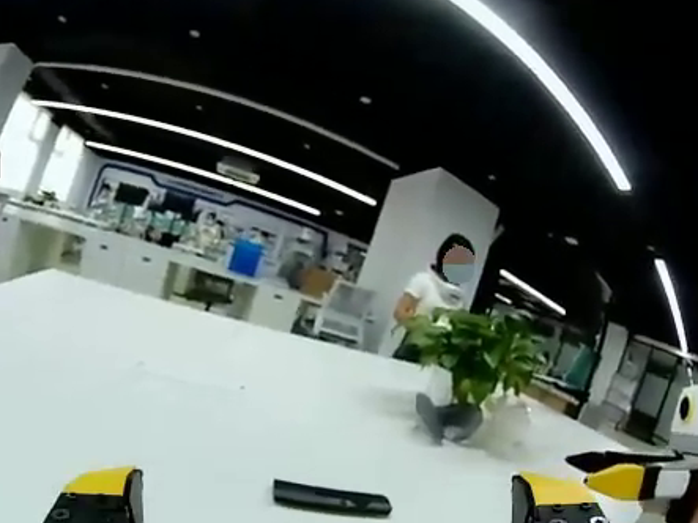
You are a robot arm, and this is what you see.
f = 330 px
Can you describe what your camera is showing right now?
I see a white table in a bright office or lab with a slim black object between my yellow-and-black gripper fingers, a leafy green potted plant further back, and a person in a white top standing behind it.
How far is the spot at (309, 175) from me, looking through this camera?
4.84 metres
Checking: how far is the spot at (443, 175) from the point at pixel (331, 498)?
3.35 metres
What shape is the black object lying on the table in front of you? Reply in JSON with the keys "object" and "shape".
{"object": "black object", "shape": "long, thin bar"}
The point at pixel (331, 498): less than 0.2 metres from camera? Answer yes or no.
no
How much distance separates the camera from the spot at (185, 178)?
4.83 metres
